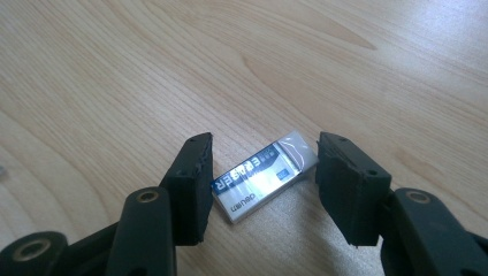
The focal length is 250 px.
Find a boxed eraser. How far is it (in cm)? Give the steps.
Position in the image: (259, 177)
Endpoints: (220, 204), (308, 145)
Size in pixels = sqrt((308 - 220)**2 + (204 - 145)**2) = 106 px
Actual size ~ 3.9 cm
Distance = focal length * actual size / size in pixels = 250 * 3.9 / 106 = 9.2 cm
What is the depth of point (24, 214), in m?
0.106
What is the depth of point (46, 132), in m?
0.122
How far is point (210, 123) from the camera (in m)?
0.123
